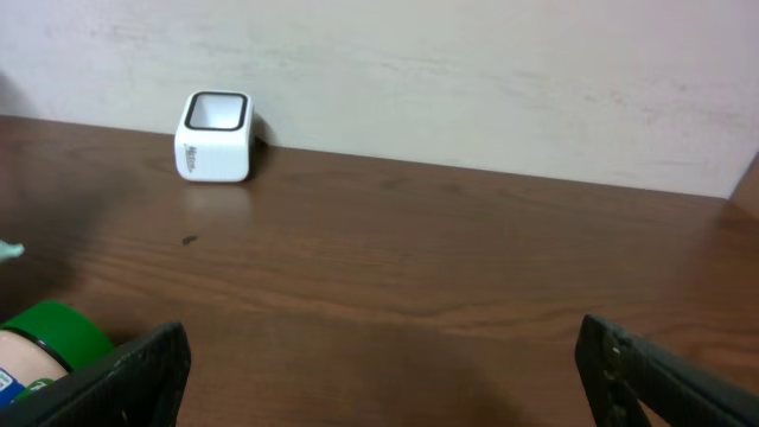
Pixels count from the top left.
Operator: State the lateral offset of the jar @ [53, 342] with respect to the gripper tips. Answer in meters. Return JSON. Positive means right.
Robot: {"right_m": -0.174}
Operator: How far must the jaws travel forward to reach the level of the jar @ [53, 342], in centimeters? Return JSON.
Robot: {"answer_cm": 8.4}
